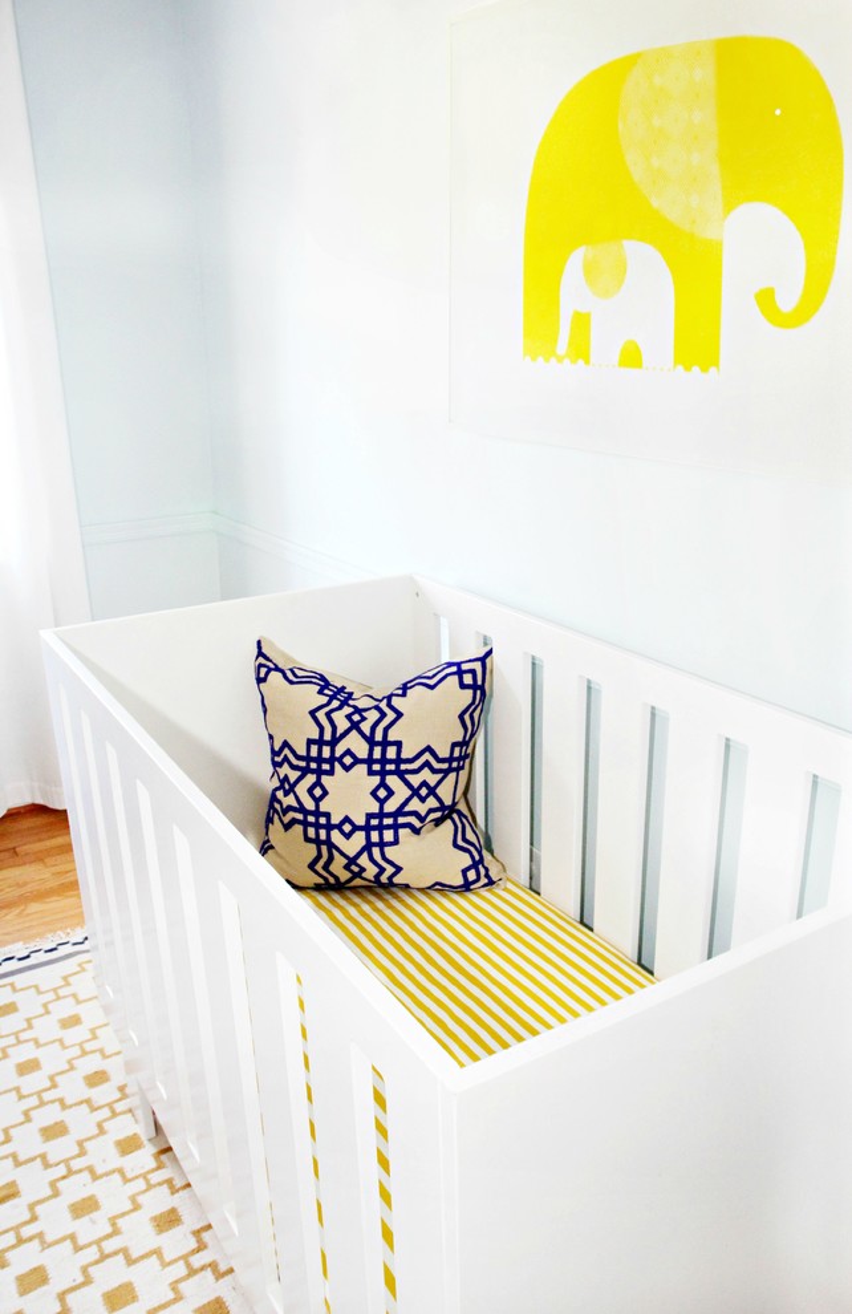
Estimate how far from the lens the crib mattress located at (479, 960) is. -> 3.05 m
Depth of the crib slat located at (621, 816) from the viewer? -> 3.11 m
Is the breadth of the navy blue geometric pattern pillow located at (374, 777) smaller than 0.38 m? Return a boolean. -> false
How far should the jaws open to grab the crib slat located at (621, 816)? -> 0.09 m
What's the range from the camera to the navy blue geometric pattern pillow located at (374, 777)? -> 3.24 m
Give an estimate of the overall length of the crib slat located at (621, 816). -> 0.50 m
